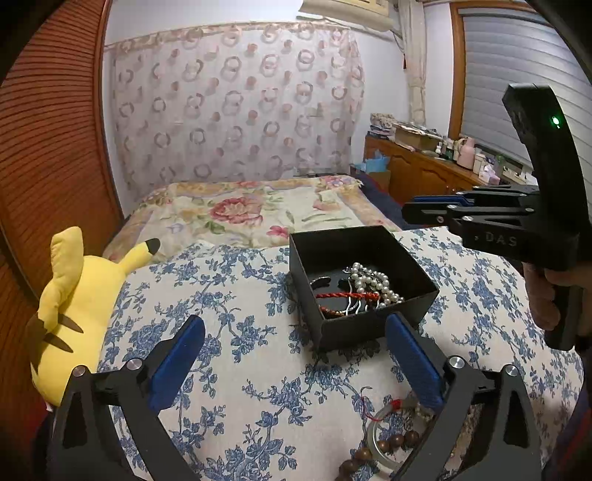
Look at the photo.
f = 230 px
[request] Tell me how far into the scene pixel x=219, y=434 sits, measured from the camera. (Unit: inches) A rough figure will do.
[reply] 5 inches
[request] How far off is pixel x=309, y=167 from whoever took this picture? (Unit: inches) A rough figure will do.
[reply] 83 inches
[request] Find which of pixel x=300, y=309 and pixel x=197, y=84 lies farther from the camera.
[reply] pixel x=197, y=84
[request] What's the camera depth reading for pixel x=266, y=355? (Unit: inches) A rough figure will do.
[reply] 8 inches
